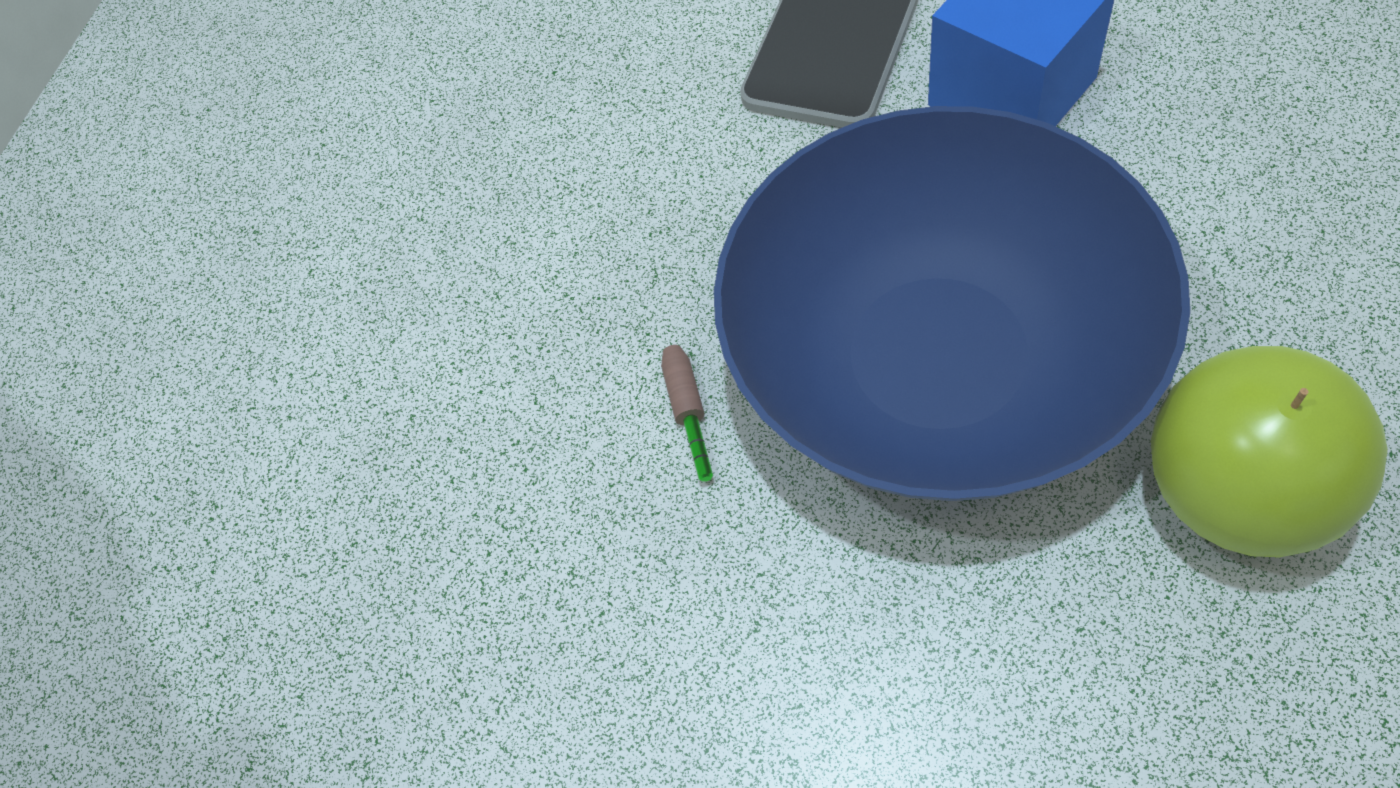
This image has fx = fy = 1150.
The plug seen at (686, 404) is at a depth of 48.4cm.
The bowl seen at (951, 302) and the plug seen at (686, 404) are 12.4cm apart.
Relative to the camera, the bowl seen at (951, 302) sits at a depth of 50.0cm.
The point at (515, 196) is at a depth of 56.7cm.
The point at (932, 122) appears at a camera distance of 48.8cm.
